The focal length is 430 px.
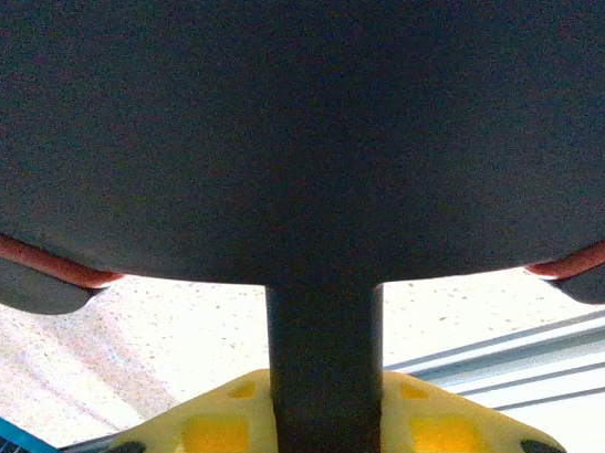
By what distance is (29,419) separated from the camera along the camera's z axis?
0.539 m

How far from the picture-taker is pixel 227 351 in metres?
0.362

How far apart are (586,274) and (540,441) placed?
2.7 cm

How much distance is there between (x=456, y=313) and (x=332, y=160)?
0.826 ft

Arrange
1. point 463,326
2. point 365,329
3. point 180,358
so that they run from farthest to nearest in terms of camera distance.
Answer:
point 180,358
point 463,326
point 365,329

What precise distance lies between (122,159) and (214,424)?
0.148 ft

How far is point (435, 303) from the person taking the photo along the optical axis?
27.9 cm

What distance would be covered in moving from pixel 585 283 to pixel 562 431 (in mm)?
341

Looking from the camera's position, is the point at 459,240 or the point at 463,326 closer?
the point at 459,240

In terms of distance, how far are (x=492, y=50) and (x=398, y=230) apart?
26 millimetres

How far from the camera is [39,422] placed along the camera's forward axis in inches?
21.20

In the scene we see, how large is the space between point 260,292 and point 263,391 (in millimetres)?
227

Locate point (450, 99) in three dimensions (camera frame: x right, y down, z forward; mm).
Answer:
(18, -16, 53)

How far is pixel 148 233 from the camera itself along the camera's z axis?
0.209ft

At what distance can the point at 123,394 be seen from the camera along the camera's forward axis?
0.448m

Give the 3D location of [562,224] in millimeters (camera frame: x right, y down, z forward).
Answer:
(38, 0, 61)

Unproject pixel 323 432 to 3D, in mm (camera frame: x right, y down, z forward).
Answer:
(4, 37, 76)

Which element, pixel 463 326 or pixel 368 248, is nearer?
pixel 368 248

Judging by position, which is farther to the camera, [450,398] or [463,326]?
[463,326]

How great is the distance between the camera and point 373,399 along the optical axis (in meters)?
0.076

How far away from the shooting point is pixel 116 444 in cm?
6.7

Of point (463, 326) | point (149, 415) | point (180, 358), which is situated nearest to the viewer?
point (463, 326)

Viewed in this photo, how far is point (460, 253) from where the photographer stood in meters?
0.063
